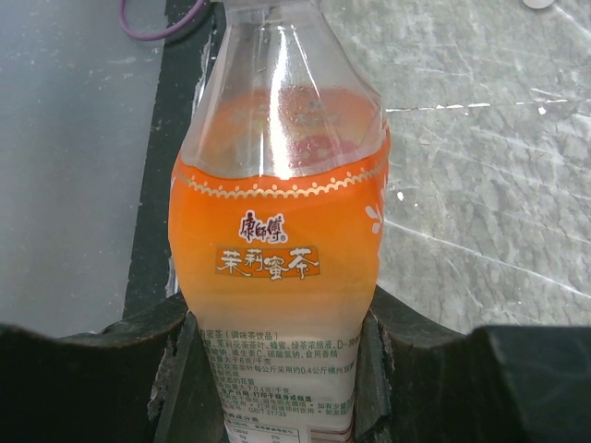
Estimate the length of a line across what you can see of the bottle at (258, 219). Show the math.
Physical size ≈ 5.1 cm
Edges: (170, 211), (380, 231)
Size in pixels = √((380 - 170)² + (231 - 211)²) = 211 px
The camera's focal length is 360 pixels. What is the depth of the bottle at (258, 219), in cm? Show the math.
Depth = focal length × physical size / size in pixels = 360 × 5.1 / 211 = 8.7 cm
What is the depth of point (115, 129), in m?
0.391
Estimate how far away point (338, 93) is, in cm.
9.3
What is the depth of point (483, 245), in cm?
29.2
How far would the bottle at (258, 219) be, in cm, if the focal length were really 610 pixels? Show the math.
Depth = focal length × physical size / size in pixels = 610 × 5.1 / 211 = 14.7 cm
